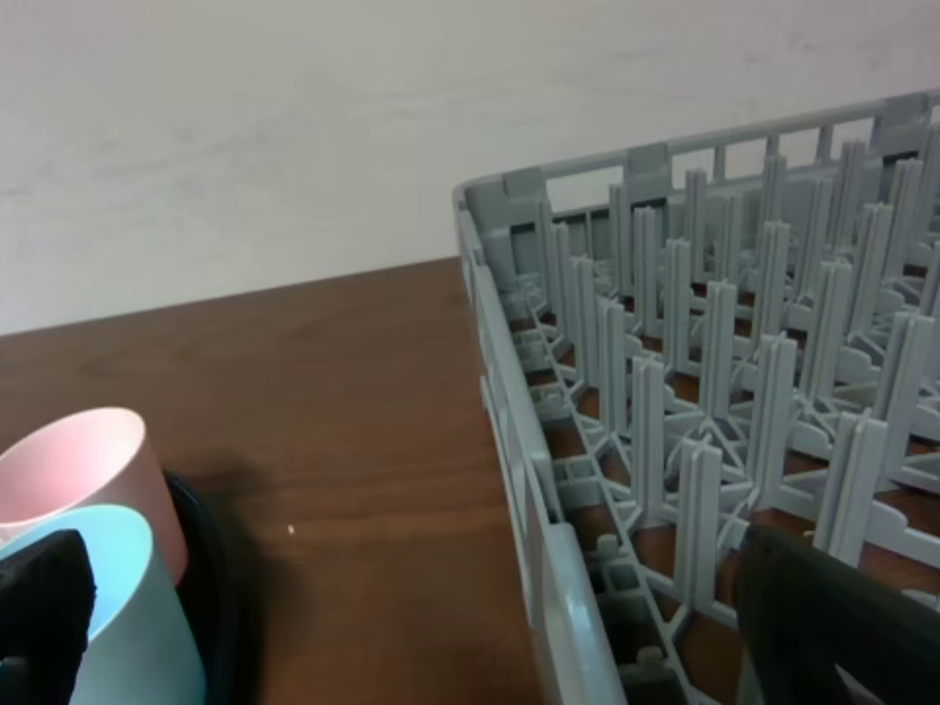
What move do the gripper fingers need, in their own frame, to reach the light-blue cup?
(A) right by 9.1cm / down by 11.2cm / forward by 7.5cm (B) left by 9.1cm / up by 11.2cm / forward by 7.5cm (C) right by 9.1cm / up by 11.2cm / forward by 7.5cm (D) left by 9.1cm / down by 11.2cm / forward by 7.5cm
(D) left by 9.1cm / down by 11.2cm / forward by 7.5cm

